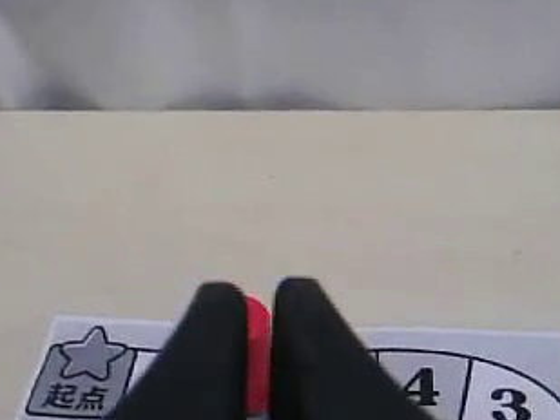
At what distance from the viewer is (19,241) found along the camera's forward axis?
61.1 centimetres

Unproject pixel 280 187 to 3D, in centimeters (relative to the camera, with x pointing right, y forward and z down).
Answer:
(0.0, 63.6, -1.6)

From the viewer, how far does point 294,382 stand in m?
0.092

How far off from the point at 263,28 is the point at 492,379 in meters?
0.317

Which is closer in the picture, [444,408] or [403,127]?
[444,408]

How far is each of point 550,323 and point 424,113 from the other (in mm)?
228

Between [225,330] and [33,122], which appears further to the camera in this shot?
[33,122]

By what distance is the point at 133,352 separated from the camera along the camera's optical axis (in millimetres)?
524

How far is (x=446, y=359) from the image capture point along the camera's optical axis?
19.78 inches

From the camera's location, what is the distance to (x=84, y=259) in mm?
591

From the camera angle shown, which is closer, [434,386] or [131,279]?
[434,386]

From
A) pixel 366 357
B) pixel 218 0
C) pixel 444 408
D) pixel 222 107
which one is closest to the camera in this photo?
pixel 366 357

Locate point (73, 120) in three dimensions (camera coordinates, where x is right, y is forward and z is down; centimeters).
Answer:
(-17.1, 73.0, -7.4)

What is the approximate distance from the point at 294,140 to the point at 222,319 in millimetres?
581

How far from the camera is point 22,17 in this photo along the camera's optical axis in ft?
2.265

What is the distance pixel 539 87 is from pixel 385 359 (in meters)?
0.284

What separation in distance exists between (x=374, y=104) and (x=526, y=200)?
15.4 cm

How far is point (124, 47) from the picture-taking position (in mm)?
700

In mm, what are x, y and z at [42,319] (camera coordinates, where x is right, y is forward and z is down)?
(-146, 550, 67)

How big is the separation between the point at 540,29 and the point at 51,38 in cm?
37.5

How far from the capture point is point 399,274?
559 millimetres

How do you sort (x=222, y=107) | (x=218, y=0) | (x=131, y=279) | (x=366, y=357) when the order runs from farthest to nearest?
(x=222, y=107), (x=218, y=0), (x=131, y=279), (x=366, y=357)

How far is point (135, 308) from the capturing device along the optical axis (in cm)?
55.1
